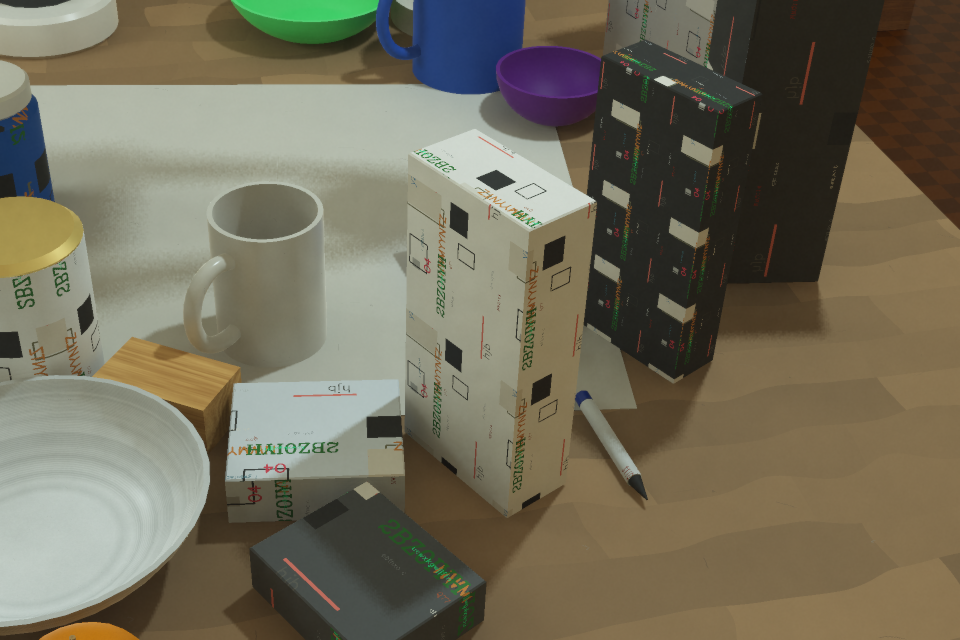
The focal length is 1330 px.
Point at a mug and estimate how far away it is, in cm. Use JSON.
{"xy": [262, 276], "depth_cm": 74.4}
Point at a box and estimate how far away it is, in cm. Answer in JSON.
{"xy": [665, 203], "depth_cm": 73.4}
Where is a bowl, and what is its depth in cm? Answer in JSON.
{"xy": [550, 80], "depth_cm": 107.4}
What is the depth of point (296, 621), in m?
0.621
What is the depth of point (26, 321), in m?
0.683
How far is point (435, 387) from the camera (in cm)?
69.8
